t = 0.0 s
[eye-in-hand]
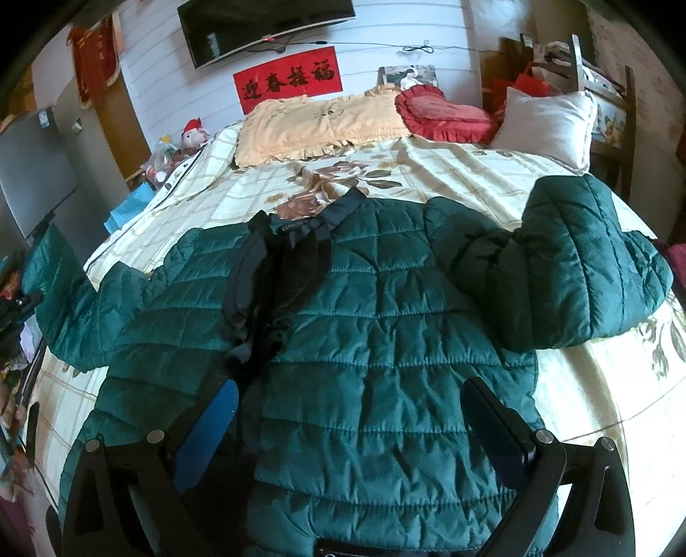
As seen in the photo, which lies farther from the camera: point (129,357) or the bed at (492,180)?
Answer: The bed at (492,180).
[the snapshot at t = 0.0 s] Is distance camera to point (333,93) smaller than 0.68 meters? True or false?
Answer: False.
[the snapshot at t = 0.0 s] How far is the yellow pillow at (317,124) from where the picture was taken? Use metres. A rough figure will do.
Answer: Approximately 0.78 meters.
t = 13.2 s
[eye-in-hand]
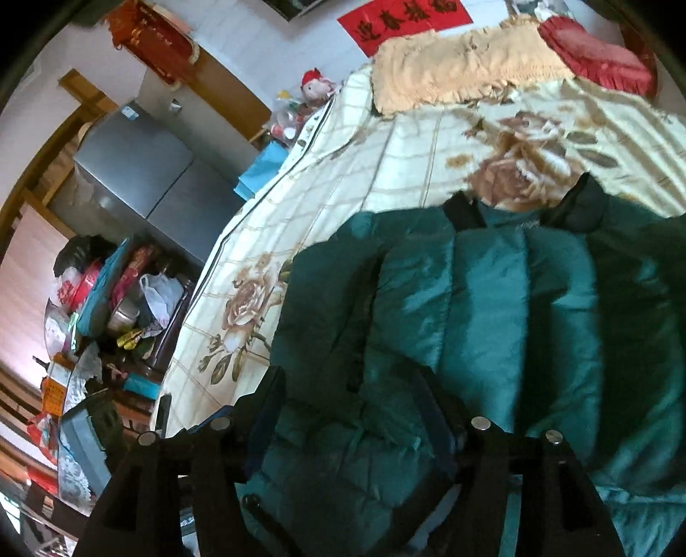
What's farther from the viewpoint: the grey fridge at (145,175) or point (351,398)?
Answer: The grey fridge at (145,175).
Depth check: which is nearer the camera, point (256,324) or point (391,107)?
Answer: Point (256,324).
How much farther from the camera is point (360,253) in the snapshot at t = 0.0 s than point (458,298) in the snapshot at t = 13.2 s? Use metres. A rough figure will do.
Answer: 0.14 meters.
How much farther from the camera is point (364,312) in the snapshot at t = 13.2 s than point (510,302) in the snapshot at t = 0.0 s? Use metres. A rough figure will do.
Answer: 0.04 meters.
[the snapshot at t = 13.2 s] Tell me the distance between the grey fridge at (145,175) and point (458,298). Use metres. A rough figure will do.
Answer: Approximately 1.70 meters.
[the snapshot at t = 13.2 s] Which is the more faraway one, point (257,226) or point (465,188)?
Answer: Point (257,226).
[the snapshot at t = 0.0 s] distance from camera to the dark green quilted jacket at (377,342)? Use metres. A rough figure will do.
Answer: Approximately 0.20 meters.
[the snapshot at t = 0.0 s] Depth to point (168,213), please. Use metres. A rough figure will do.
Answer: Approximately 0.62 meters.
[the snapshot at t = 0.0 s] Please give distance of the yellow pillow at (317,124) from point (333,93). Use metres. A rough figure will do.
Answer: Approximately 0.33 meters.
